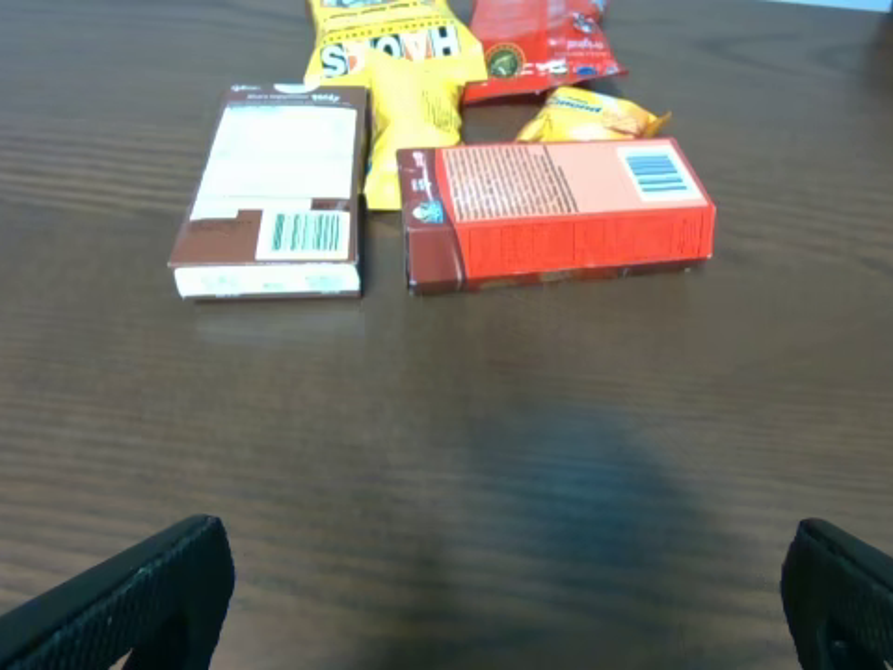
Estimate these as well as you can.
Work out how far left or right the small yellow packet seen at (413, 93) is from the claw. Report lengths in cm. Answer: left 4.9 cm
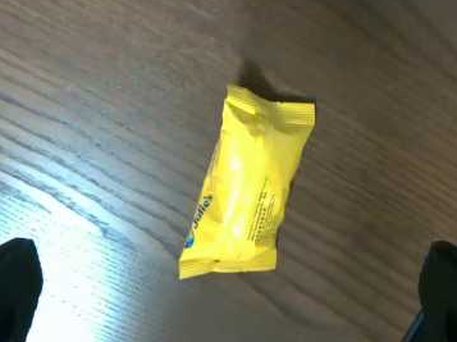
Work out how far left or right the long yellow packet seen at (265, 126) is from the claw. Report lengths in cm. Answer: right 2.2 cm
